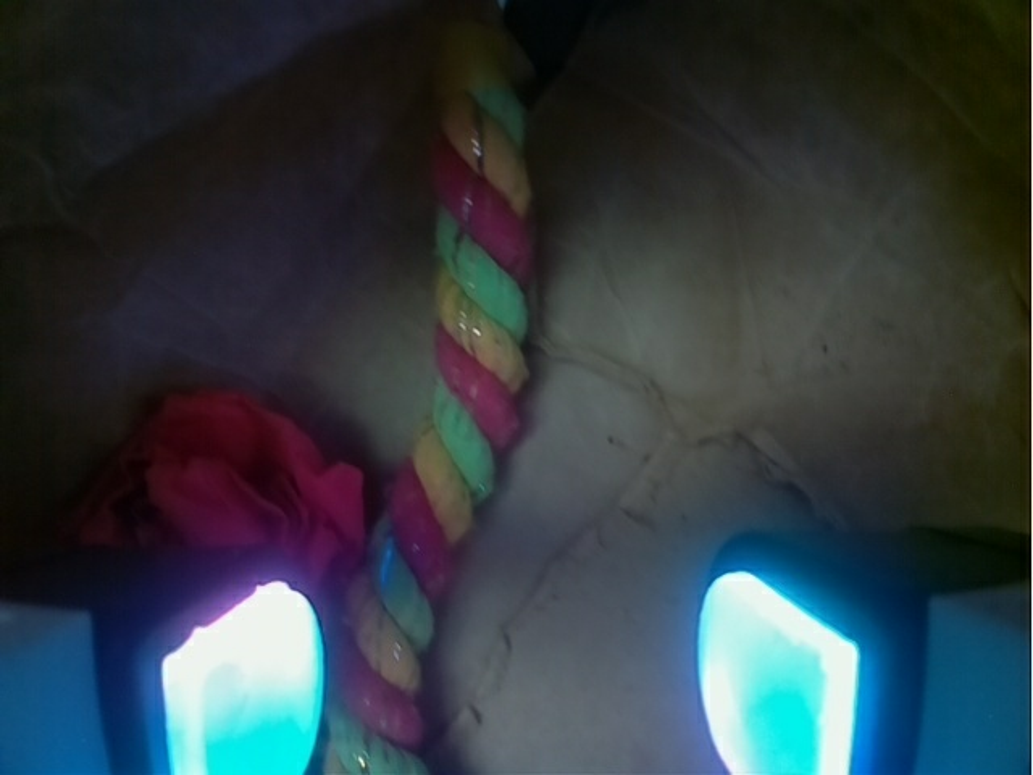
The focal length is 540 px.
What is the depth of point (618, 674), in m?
0.101
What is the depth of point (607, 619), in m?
0.103
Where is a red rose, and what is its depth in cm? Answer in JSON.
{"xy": [278, 493], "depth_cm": 8.8}
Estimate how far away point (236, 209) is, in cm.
8.7
